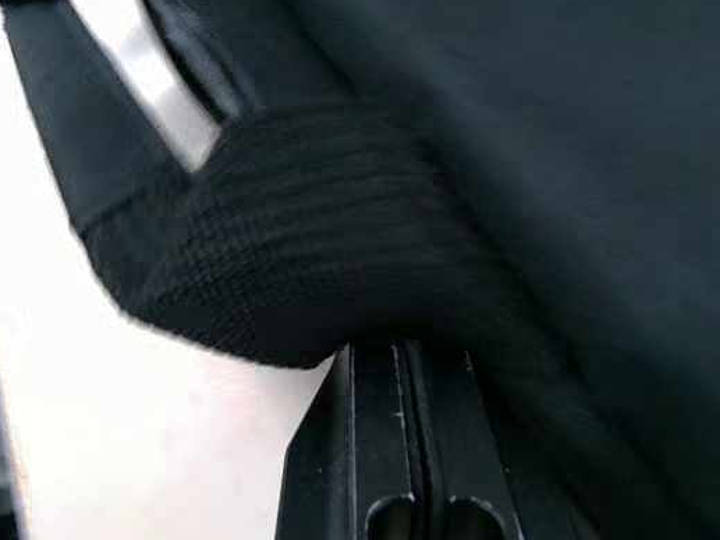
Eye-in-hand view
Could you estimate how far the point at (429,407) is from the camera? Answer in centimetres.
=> around 6.7 centimetres
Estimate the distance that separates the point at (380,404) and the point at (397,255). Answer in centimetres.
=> around 1.9 centimetres
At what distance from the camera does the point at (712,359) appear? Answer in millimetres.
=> around 83 millimetres
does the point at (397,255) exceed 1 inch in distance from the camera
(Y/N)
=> Y
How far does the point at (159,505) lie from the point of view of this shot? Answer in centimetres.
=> around 12.6 centimetres
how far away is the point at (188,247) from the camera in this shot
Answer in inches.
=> around 2.7 inches
